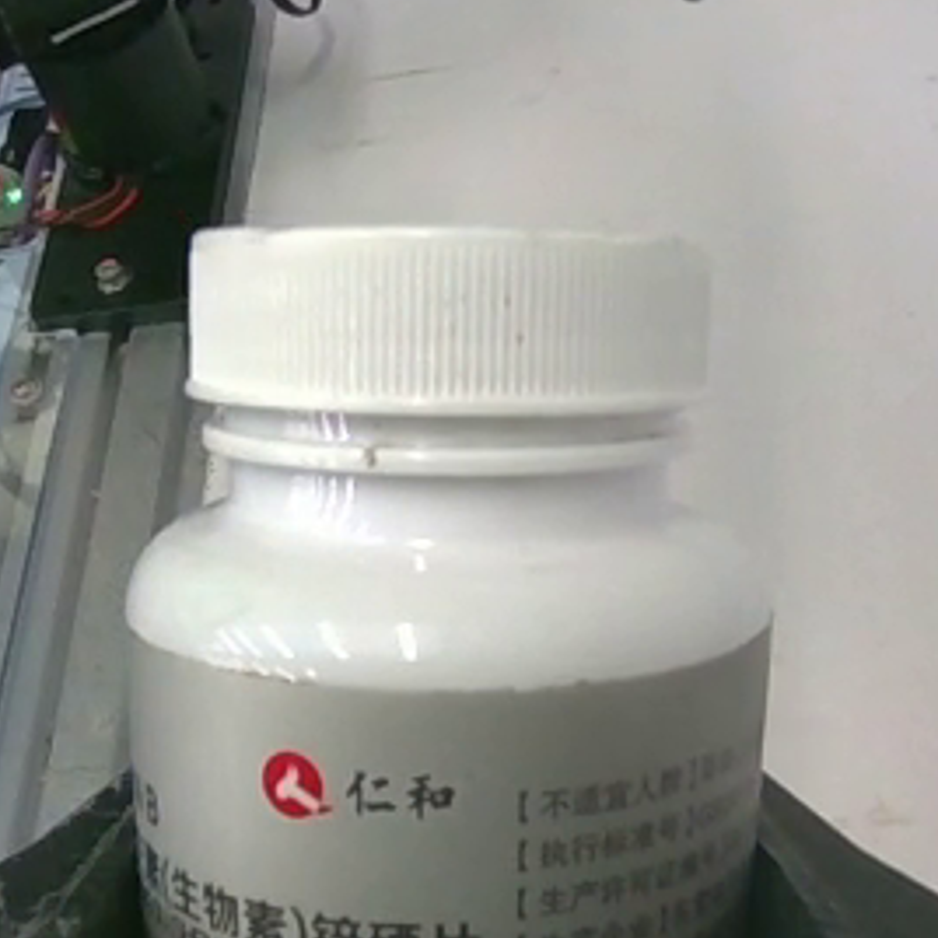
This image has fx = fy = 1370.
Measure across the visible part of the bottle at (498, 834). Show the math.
Actual size ~ 4.7 cm
Endpoints: (141, 834), (754, 834)
Size in pixels = 754 - 141 = 613 px
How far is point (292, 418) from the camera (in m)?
0.09
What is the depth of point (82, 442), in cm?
49.1
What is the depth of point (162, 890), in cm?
10.2
